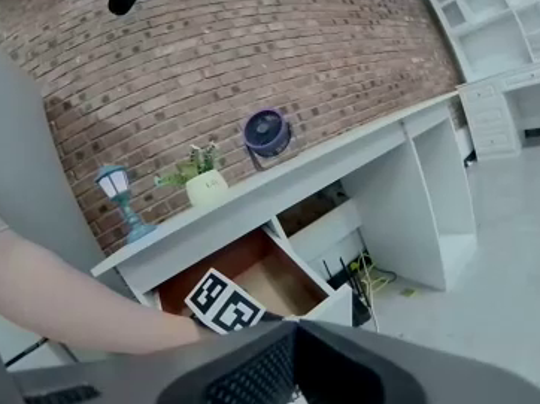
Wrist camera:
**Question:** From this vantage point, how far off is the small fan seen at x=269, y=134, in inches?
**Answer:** around 27.2 inches

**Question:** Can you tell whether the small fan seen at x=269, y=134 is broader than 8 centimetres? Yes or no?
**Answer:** yes

